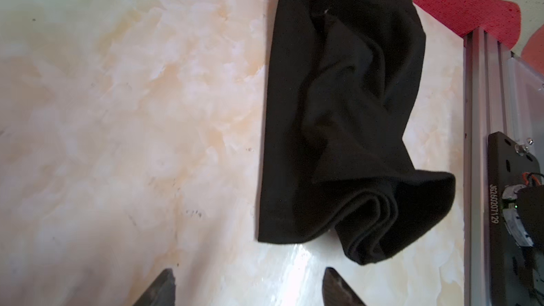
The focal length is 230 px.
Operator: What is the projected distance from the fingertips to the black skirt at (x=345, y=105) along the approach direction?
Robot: 0.135 m.
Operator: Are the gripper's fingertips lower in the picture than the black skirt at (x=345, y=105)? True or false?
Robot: True.
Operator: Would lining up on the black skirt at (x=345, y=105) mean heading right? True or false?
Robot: True.
